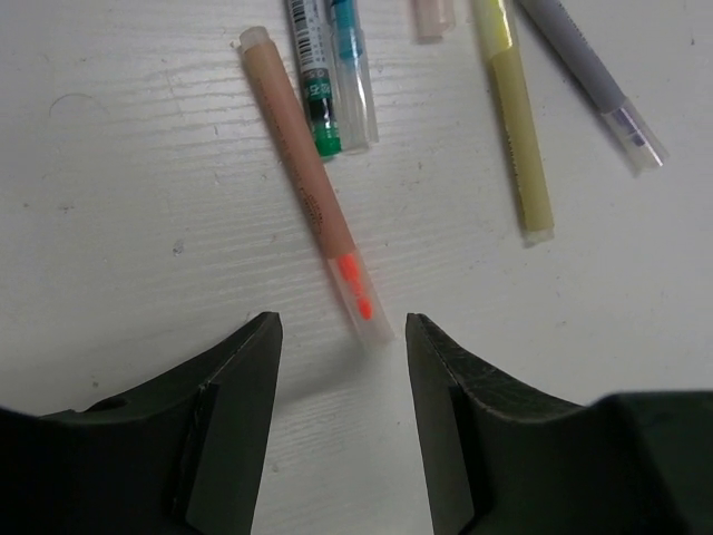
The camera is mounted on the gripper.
In pixel coordinates with the origin at the top-left and y increasing downward, which has the smaller y value: the salmon pen at pixel (306, 184) or the grey-purple pen at pixel (586, 73)?
Answer: the grey-purple pen
In a y-up frame laid over the photo, is the y component of the offset vector from the grey-purple pen at pixel (586, 73) toward the salmon pen at pixel (306, 184) positive or negative?
Answer: negative
Is the grey-purple pen at pixel (586, 73) closer to the right or left edge of the photo?
Answer: right
